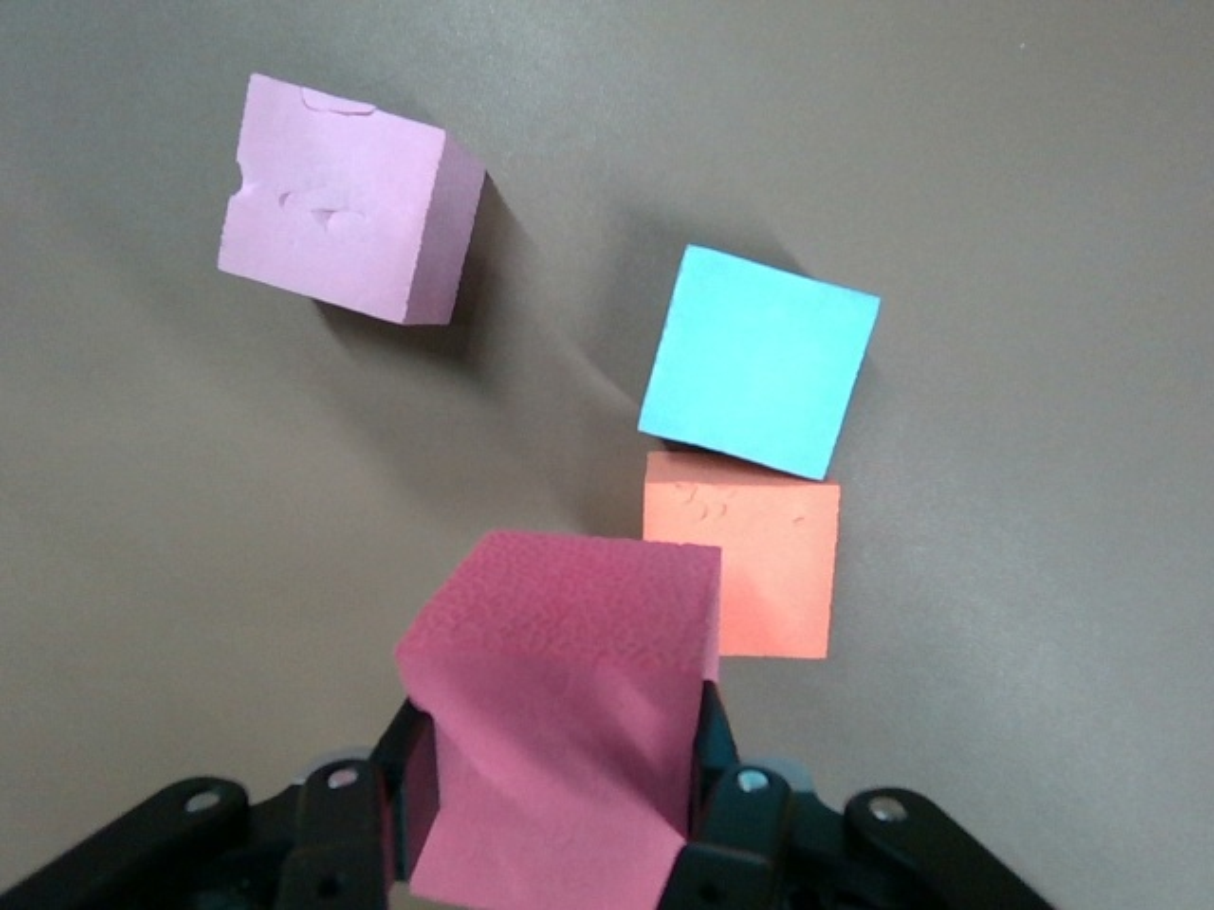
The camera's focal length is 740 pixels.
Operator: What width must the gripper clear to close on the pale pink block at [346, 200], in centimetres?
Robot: Approx. 7.7 centimetres
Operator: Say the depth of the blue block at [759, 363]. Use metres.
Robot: Approx. 0.226 metres
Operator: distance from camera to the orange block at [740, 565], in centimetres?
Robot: Approx. 23.9 centimetres
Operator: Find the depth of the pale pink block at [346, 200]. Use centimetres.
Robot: Approx. 22.4 centimetres
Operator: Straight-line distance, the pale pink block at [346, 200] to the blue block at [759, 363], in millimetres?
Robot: Approx. 136 millimetres
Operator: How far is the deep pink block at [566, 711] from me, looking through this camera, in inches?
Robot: Approx. 5.0 inches
